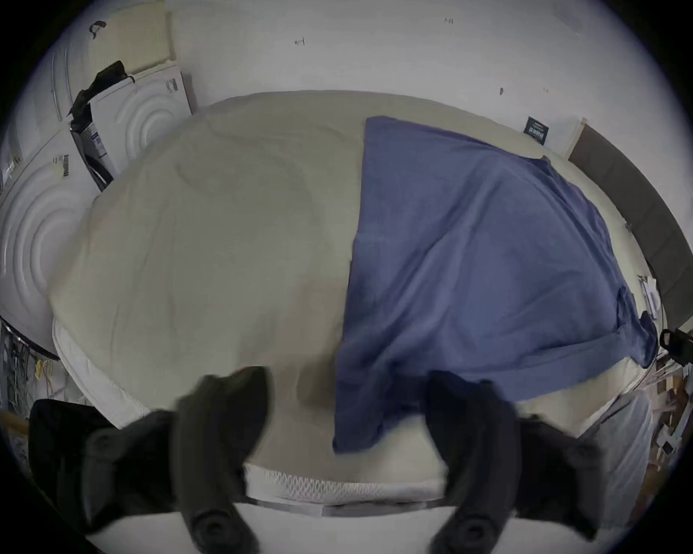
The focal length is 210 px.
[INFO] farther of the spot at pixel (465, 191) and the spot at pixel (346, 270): spot at pixel (465, 191)
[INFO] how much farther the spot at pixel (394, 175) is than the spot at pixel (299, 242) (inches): 2.5
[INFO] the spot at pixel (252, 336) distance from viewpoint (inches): 5.8
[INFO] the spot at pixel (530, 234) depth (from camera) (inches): 8.4
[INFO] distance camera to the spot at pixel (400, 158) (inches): 10.8
